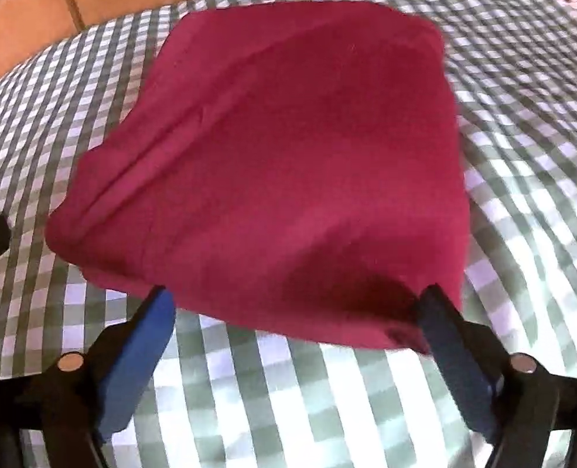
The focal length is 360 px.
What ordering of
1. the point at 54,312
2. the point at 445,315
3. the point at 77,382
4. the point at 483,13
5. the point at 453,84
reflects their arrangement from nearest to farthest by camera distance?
the point at 77,382 → the point at 445,315 → the point at 54,312 → the point at 453,84 → the point at 483,13

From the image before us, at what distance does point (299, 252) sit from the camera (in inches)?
5.21

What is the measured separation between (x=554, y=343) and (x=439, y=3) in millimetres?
442

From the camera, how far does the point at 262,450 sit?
15.1 centimetres

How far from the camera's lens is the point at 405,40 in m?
0.211

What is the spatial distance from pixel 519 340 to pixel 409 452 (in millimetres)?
81

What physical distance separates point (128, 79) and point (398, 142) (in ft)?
1.075

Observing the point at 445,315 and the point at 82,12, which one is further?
the point at 82,12

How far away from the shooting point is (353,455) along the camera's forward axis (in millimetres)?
147

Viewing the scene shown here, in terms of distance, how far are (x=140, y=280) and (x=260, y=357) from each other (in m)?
0.073

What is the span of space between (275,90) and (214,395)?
160mm

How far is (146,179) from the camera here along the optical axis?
16.0 cm

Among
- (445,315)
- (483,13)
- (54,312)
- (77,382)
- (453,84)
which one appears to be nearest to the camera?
(77,382)

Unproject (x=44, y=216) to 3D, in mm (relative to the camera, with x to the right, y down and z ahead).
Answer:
(-200, -9, 244)

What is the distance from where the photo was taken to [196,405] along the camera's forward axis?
164 millimetres

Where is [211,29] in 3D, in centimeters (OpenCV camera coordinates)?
(-5.7, -14.8, 22.6)

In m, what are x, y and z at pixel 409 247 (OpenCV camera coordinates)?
(0.045, 0.006, 0.129)

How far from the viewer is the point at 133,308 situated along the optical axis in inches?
7.62

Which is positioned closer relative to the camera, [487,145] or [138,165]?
[138,165]

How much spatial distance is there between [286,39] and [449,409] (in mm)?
242

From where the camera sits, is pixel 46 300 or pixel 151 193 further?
pixel 46 300

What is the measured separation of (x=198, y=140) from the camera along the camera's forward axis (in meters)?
0.168

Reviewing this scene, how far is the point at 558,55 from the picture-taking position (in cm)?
31.0
